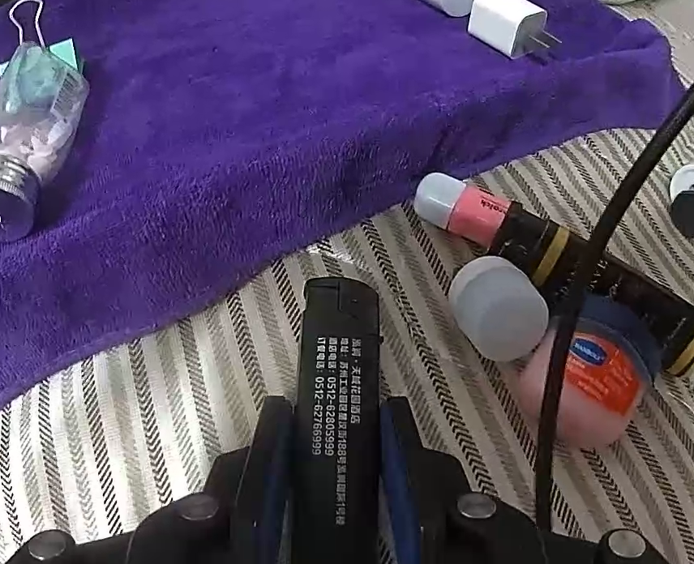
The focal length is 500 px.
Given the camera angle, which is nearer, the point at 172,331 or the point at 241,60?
the point at 172,331

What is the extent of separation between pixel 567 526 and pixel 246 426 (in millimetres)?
89

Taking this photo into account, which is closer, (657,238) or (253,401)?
(253,401)

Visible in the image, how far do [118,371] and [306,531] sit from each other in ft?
0.23

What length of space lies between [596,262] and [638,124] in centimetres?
11.6

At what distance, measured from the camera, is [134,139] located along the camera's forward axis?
177 millimetres

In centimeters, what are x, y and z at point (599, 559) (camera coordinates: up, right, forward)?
(-4.5, 4.2, 6.5)

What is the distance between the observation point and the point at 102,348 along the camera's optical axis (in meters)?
0.13

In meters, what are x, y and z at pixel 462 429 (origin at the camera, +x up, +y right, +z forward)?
(-0.039, 0.031, 0.125)

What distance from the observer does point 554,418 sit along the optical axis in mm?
116

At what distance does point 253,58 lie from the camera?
208 mm

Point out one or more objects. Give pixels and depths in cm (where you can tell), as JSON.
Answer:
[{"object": "black cable", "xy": [639, 168]}, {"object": "black-and-gold tube", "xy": [601, 283], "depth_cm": 13.1}, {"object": "binder clip", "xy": [29, 23], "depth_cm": 20.1}, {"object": "clear bottle", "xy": [25, 137]}, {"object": "round blue-lidded jar", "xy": [593, 380], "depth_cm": 11.3}, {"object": "small white-capped bottle", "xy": [500, 307], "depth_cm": 12.5}]

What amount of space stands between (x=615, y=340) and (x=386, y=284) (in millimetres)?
69

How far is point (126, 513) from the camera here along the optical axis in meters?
0.11

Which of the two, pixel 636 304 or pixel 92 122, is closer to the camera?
pixel 636 304

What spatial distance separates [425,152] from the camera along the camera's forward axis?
15.1 centimetres

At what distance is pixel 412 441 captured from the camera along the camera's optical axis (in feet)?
0.33

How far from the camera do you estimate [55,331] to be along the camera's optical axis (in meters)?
0.12
